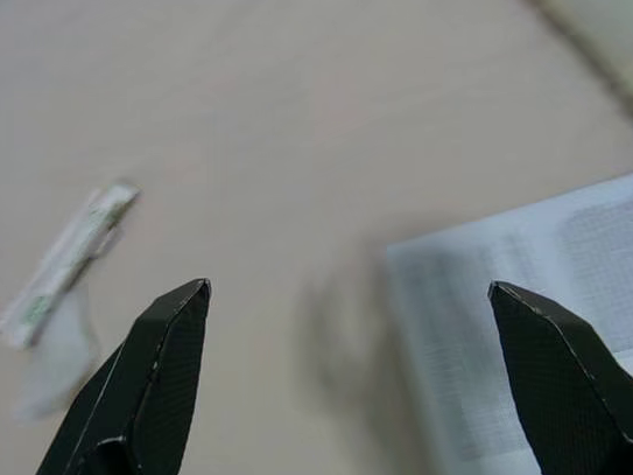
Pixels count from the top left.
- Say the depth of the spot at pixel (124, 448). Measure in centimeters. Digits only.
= 6.5
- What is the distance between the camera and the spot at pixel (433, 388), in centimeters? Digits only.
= 27.1
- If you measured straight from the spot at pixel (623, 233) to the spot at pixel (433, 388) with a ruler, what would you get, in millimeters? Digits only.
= 134
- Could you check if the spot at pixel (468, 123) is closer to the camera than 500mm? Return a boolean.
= true
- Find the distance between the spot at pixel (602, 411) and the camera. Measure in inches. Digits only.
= 2.8
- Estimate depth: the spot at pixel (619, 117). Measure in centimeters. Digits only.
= 28.9
